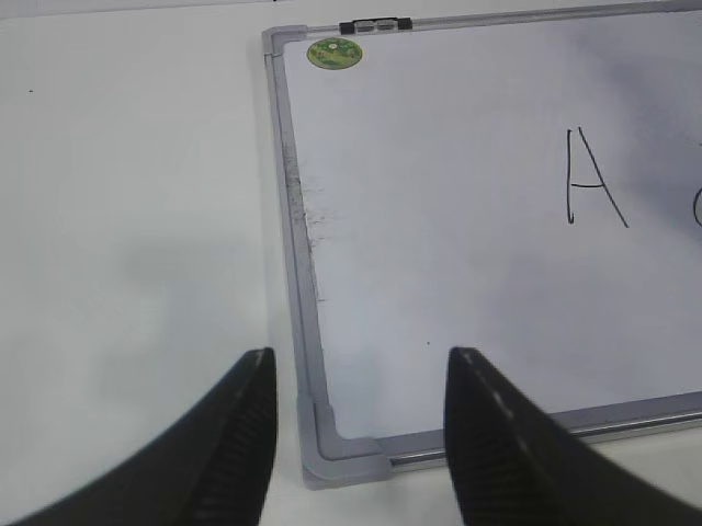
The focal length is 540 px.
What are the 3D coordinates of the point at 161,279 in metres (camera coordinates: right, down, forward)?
(-0.128, 0.023, 0.365)

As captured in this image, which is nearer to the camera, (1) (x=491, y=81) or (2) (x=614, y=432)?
(2) (x=614, y=432)

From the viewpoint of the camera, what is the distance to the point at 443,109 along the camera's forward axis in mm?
474

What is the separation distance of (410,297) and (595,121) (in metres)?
0.245

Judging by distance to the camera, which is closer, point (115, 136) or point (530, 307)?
point (530, 307)

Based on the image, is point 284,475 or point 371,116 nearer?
point 284,475

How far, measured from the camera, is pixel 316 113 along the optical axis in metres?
0.471

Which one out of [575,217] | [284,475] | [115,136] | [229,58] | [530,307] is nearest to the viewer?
[284,475]

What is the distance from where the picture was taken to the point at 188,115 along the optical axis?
0.472 m

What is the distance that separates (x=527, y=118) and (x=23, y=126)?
1.405 feet

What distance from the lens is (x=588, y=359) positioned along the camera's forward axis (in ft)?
1.073

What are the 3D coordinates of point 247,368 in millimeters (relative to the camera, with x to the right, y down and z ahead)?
(-20, 24, 104)

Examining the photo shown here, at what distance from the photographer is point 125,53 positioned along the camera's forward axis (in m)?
0.529

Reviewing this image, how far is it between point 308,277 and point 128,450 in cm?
14.5

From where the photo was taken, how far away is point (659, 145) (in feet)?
1.459

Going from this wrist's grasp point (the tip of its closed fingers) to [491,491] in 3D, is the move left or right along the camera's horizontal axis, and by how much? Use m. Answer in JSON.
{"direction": "right", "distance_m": 0.020}

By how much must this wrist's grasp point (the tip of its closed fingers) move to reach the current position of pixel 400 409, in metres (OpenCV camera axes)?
(0.025, 0.058, 0.188)

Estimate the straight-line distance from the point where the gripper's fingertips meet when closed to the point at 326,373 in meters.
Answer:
0.207

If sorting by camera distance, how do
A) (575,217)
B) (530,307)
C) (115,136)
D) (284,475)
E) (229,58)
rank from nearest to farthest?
1. (284,475)
2. (530,307)
3. (575,217)
4. (115,136)
5. (229,58)

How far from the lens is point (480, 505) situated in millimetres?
94

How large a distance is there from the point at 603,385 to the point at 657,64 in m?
0.351

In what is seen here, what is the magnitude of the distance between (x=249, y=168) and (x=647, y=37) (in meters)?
0.418

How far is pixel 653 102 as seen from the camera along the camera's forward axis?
0.480 metres

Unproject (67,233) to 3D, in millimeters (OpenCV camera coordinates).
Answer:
(-203, -8, 389)

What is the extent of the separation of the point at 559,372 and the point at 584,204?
0.143 m

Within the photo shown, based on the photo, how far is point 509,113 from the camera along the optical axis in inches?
18.48

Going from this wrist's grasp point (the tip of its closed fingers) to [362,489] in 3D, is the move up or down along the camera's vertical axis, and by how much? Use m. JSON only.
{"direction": "down", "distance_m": 0.093}
